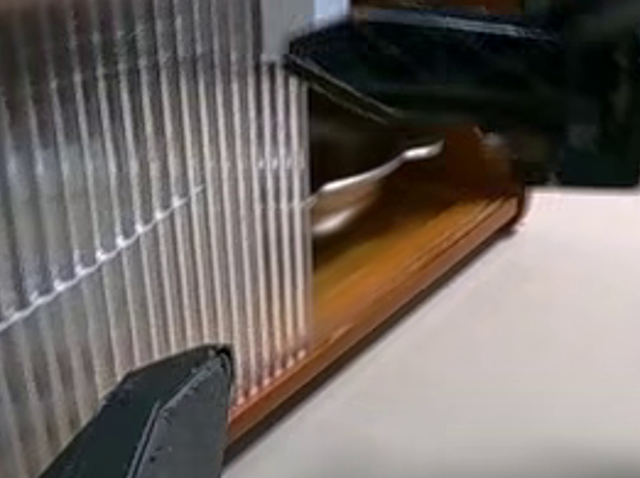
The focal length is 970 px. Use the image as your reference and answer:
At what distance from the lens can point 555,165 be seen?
29.1 centimetres

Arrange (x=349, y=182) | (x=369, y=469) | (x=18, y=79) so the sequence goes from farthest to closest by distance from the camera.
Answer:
(x=349, y=182) > (x=369, y=469) > (x=18, y=79)

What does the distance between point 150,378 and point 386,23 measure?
20.3cm

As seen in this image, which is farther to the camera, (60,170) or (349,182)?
(349,182)

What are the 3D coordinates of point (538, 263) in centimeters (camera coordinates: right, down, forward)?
(11.3, 1.3, 49.7)

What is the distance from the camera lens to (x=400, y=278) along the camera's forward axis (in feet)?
1.429

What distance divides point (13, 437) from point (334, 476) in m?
0.109

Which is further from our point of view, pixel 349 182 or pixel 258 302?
pixel 349 182

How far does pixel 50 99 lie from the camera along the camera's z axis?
254 millimetres

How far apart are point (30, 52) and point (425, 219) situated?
288 millimetres

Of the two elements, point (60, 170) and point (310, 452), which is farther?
point (310, 452)

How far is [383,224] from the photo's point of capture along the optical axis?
19.59 inches

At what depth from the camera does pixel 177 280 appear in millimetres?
305

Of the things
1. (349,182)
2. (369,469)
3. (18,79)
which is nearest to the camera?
(18,79)

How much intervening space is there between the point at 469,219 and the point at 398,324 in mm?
94

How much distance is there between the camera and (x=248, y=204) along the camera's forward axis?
32.8 cm

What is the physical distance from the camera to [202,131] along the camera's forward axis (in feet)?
0.993

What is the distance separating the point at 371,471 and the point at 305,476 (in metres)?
0.022

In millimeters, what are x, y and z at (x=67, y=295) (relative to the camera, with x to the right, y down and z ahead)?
(-67, 16, 269)

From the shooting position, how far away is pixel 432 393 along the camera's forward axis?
37.6cm

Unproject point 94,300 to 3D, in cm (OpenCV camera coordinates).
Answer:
(-6.1, 1.7, 27.6)

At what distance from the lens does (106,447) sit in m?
0.082

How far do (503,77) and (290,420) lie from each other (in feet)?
0.507
